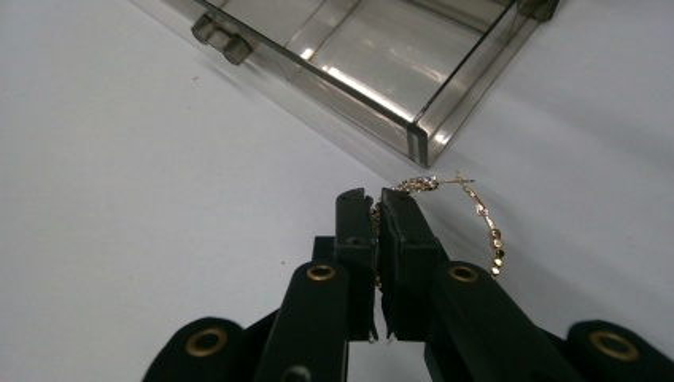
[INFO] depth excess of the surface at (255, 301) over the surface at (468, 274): 0.067 m
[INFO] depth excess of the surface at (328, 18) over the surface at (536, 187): 0.051 m
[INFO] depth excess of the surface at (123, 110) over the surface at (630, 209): 0.073 m
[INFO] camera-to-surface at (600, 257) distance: 0.112 m
